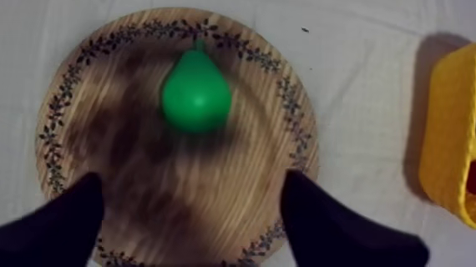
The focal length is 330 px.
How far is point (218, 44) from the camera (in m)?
0.328
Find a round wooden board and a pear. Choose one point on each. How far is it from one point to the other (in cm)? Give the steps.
Round wooden board: at (124, 162), depth ≈ 33.3 cm
Pear: at (195, 97), depth ≈ 27.4 cm
Difference in the image plane ≈ 10.1 cm
Depth difference = 33.3 - 27.4 = 5.9 cm
Total distance = √(difference in the image plane² + depth difference²) = √(10.1² + 5.9²) = 11.7 cm
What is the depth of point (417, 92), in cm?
34.1
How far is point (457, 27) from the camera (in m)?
0.343
